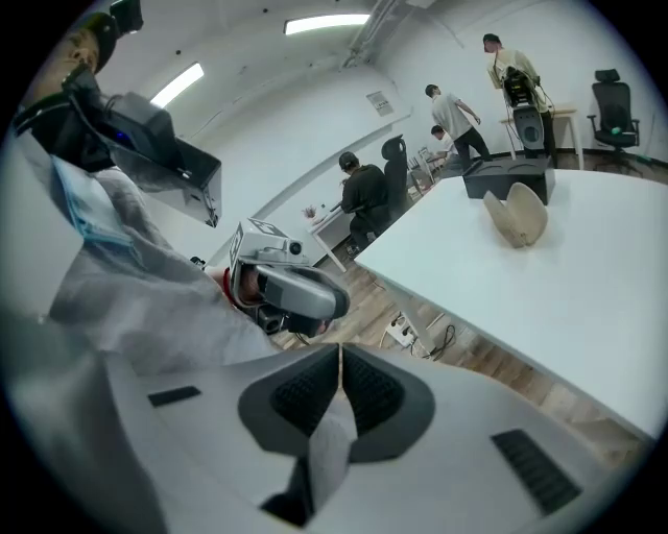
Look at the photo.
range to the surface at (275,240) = 0.19m.
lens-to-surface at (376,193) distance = 1.24m.
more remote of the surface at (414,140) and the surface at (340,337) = The surface at (414,140).
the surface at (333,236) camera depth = 2.44m.
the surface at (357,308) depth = 1.46m.
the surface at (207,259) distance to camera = 2.14m.
